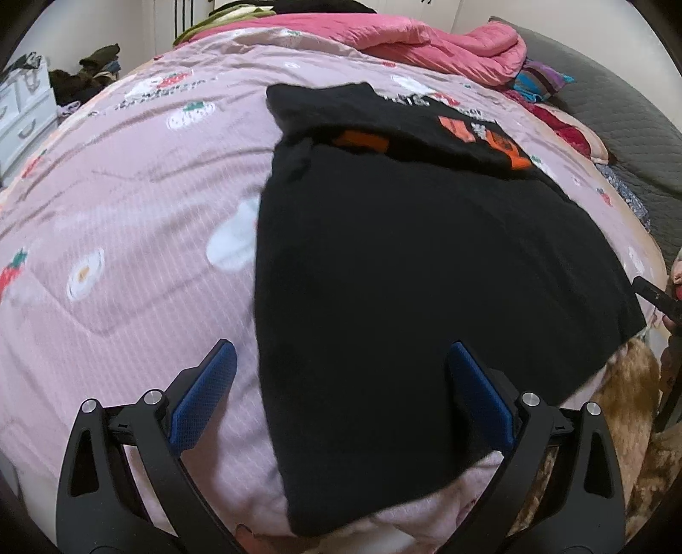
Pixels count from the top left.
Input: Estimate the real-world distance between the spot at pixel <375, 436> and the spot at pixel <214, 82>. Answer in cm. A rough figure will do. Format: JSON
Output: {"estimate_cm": 49}
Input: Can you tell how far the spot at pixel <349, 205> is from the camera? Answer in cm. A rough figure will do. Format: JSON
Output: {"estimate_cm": 16}
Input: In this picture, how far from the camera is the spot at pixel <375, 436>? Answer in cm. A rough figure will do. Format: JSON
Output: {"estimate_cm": 9}
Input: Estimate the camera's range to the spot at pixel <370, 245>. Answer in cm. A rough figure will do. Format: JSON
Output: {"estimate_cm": 14}
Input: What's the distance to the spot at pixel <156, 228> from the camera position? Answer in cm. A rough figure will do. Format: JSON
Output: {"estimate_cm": 13}
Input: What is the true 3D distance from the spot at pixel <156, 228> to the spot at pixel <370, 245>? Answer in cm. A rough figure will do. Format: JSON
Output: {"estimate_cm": 13}
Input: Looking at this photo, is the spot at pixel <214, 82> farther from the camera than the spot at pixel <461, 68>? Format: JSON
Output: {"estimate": false}
